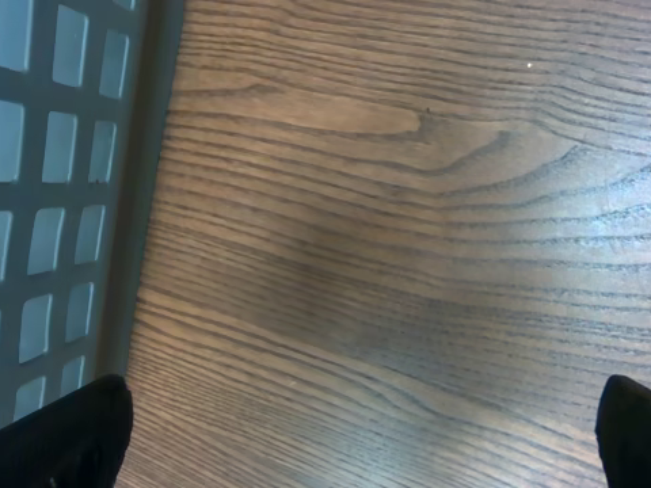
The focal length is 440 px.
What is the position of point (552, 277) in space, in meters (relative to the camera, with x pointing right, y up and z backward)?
(0.098, -0.014, -0.183)

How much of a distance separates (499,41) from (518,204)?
2.75 inches

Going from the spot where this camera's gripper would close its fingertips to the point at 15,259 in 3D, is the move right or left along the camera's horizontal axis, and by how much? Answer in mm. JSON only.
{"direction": "left", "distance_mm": 117}

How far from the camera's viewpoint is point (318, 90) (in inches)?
8.32

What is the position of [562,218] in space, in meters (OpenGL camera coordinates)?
(0.101, 0.011, -0.180)

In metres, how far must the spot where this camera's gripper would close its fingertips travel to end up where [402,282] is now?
0.12

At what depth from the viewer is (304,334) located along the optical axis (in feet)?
0.74

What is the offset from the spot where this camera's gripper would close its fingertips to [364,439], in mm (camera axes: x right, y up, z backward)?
(14, -65, -126)

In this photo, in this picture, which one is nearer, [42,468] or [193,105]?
[42,468]

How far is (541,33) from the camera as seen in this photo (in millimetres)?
176

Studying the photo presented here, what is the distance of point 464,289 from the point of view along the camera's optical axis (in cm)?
19.7

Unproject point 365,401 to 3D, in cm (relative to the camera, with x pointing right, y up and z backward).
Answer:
(2.0, -7.9, -21.8)

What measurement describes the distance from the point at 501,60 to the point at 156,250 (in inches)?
7.85

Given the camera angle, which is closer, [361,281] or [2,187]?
[2,187]

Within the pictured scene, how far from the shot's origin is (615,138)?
17.0cm

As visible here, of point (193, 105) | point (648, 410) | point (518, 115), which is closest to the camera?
point (648, 410)

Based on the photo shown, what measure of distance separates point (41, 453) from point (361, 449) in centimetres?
17.8

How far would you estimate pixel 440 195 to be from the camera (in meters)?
0.20

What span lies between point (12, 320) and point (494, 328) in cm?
19.3

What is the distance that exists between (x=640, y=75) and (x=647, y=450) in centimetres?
15.7

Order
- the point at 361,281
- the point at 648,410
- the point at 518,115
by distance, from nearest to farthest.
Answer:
the point at 648,410, the point at 518,115, the point at 361,281

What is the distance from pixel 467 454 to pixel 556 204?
0.404ft

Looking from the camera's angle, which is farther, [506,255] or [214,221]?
[214,221]

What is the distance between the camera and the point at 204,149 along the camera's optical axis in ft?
0.77

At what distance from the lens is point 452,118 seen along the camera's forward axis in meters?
0.19

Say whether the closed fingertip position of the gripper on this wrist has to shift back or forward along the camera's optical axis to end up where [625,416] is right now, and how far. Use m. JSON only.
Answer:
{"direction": "back", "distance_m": 0.020}

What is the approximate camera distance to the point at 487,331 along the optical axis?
0.20 metres
